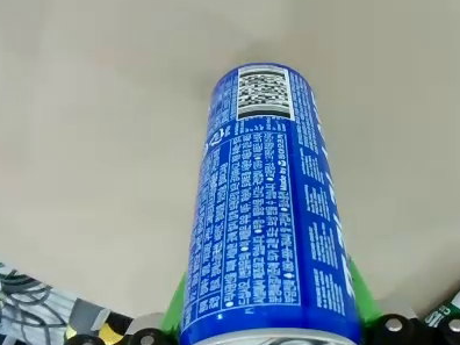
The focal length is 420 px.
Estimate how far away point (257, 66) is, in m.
0.21
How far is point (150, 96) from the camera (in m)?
0.23
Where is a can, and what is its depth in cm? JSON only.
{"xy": [270, 322], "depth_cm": 11.3}
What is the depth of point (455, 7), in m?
0.20
